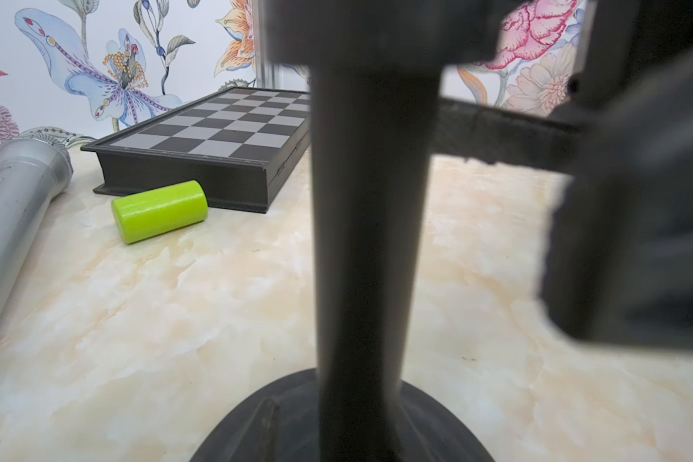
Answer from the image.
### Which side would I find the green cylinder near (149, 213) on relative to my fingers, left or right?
Left.

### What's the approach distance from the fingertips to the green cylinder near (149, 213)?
14.6 centimetres.

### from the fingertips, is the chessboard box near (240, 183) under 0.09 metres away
No.

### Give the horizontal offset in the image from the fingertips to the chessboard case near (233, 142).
Left 9.0 centimetres.

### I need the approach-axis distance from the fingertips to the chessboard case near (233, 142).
25.0 centimetres.

